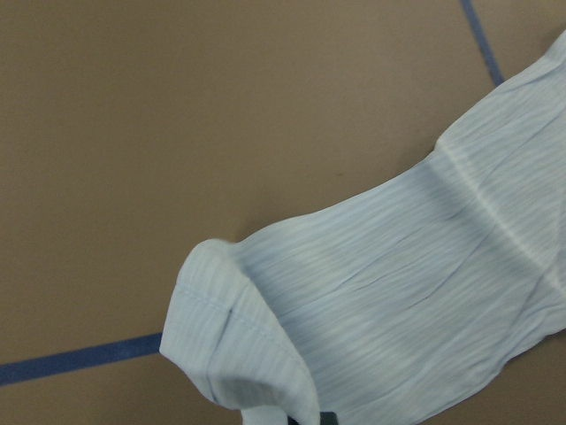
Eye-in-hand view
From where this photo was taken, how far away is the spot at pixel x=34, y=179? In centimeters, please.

24

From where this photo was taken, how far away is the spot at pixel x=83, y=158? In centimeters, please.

24

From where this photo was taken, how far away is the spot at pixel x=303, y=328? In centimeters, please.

23

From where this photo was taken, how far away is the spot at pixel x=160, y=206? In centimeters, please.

24

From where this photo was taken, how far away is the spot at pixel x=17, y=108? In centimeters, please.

25

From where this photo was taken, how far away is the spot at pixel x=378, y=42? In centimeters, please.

31

